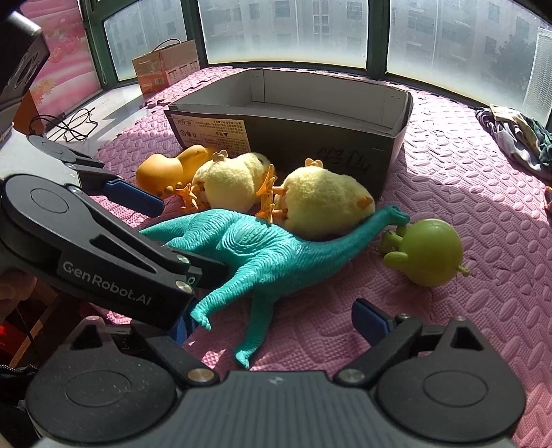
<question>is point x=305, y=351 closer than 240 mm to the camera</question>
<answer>Yep.</answer>
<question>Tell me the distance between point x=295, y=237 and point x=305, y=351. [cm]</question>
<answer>Looks like 7.1 cm.</answer>
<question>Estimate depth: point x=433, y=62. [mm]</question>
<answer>It's about 457 mm away.</answer>
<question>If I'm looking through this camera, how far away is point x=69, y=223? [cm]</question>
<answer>Roughly 6.6 cm from the viewpoint.</answer>
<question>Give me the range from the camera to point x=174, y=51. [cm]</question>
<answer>It's 56.2 cm away.</answer>
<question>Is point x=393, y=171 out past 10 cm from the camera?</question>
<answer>Yep.</answer>
